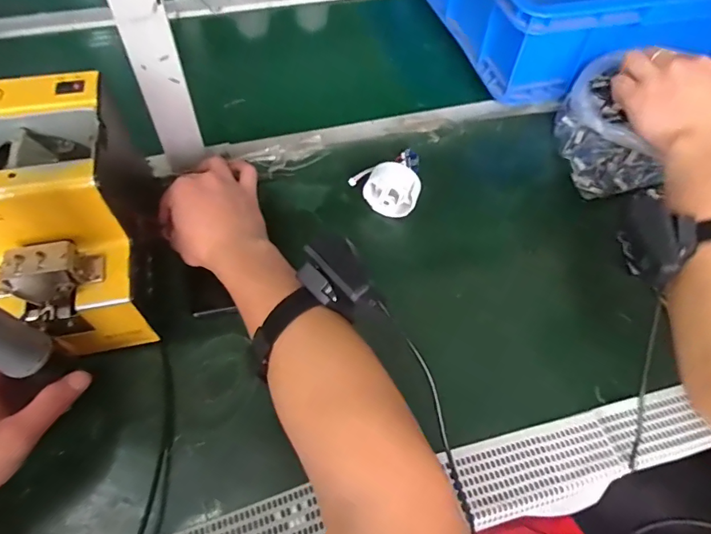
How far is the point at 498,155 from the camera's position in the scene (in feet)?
1.81

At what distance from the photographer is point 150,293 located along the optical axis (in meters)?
0.39

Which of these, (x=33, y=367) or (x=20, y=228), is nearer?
(x=33, y=367)

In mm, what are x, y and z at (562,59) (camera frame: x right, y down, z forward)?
(250, -249, 567)

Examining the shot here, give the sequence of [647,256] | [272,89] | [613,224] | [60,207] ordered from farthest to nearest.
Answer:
1. [272,89]
2. [613,224]
3. [647,256]
4. [60,207]

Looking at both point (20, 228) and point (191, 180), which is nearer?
point (20, 228)

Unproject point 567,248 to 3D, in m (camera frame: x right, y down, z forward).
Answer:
(0.233, -0.019, 0.504)

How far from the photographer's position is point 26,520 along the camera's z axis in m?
0.33

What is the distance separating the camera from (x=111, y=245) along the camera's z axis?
0.36m

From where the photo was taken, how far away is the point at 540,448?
0.37 m

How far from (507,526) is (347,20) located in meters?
0.95

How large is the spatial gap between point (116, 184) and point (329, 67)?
61.1cm

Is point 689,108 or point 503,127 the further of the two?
point 503,127

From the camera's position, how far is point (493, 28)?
1.922ft

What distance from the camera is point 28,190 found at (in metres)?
0.31

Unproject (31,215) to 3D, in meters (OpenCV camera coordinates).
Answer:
(-0.232, -0.036, 0.329)

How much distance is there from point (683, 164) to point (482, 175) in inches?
7.68

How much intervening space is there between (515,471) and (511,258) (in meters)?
0.24

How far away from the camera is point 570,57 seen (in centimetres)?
56.9

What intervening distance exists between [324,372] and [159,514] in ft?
0.61

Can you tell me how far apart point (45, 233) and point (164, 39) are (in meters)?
0.19

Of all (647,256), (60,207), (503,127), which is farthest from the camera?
(503,127)

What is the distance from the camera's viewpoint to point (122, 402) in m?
0.37
